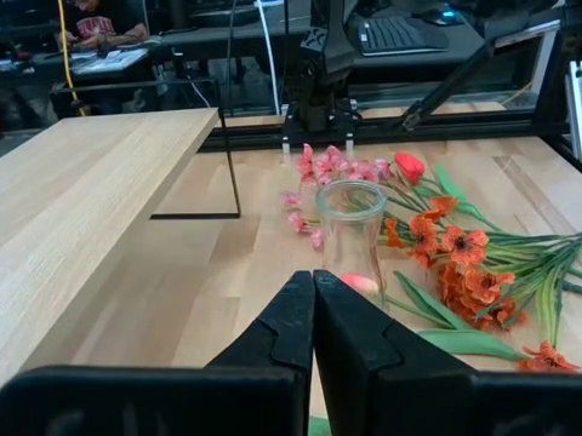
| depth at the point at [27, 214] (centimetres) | 26.4 |
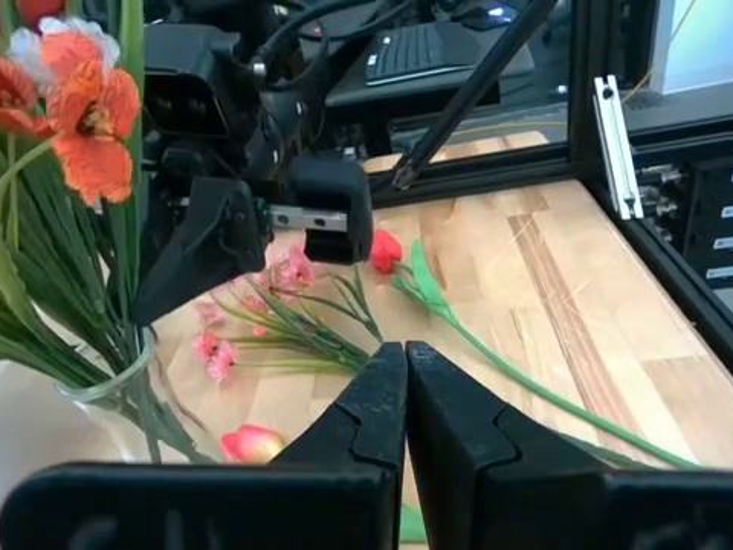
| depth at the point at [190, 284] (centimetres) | 22.7 |
